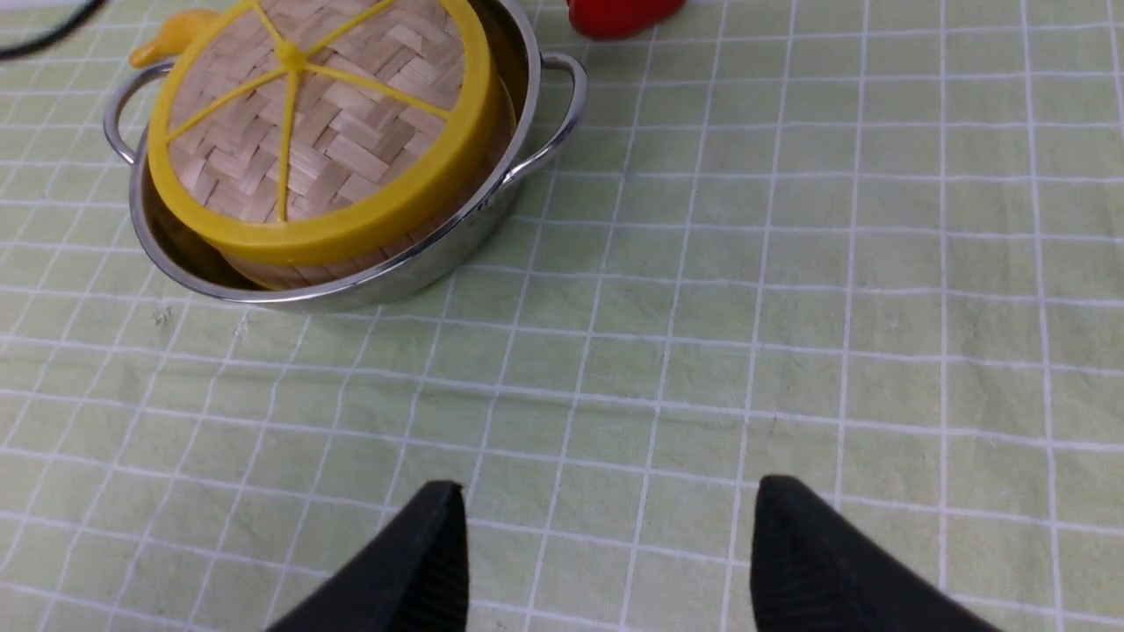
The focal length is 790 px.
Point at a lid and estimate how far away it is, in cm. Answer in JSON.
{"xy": [349, 86], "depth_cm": 47.5}
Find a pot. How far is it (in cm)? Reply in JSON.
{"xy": [185, 257], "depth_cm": 49.2}
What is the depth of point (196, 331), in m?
0.551
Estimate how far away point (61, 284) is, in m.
0.605
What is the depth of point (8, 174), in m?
0.691
